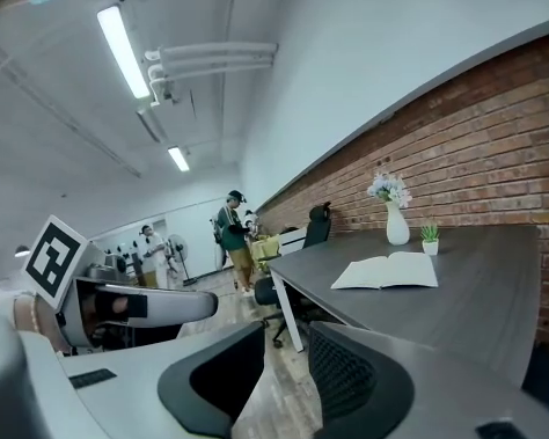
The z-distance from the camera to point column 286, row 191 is 2653 millimetres.
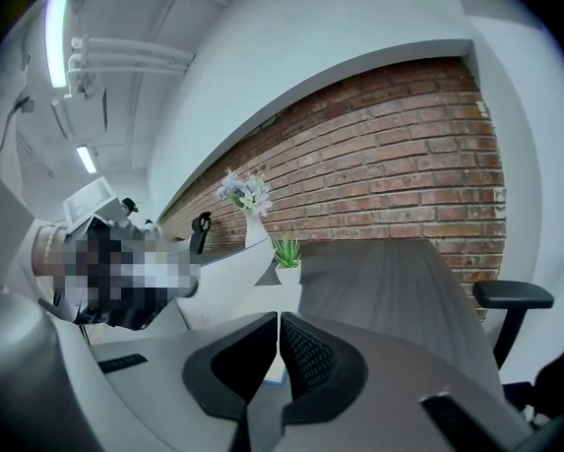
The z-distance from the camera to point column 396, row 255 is 357 millimetres.
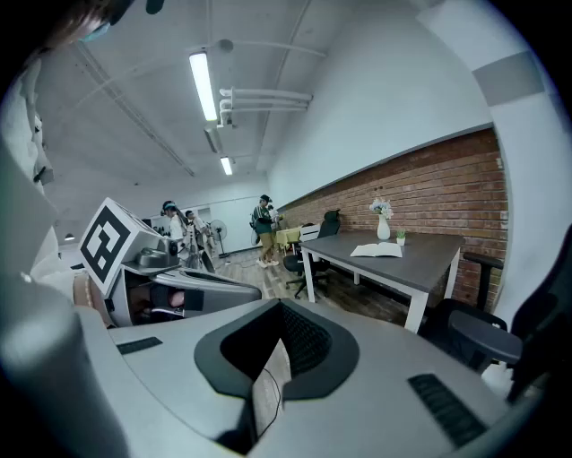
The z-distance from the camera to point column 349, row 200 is 1694 millimetres.
